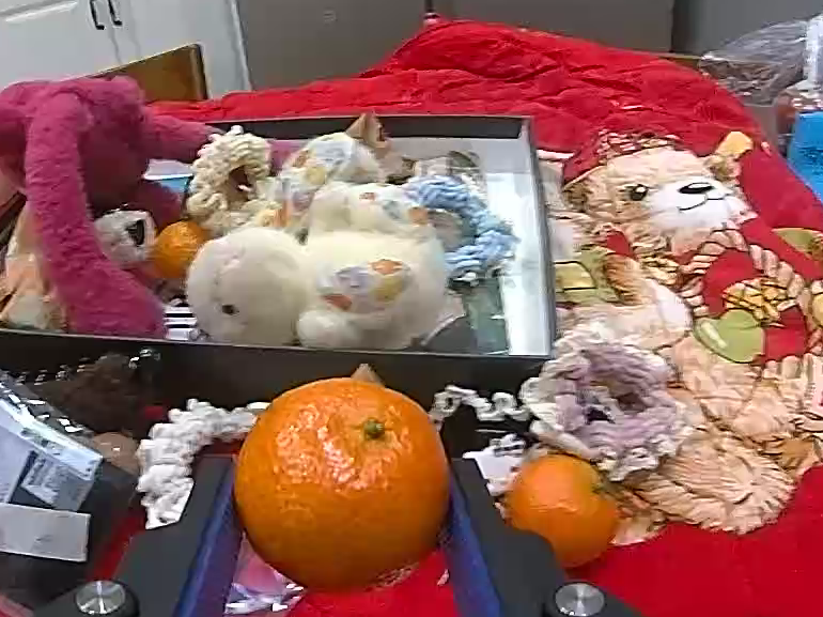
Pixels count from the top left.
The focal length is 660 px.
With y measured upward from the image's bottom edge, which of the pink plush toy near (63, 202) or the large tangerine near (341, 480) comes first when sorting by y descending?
the pink plush toy
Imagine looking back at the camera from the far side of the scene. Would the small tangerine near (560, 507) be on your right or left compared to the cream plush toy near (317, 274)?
left
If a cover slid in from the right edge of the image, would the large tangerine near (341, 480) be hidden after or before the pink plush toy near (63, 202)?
before
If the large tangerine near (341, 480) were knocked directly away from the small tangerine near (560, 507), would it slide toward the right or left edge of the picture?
left
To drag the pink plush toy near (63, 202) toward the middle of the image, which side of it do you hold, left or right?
right
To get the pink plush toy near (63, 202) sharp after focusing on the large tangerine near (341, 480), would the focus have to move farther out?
yes
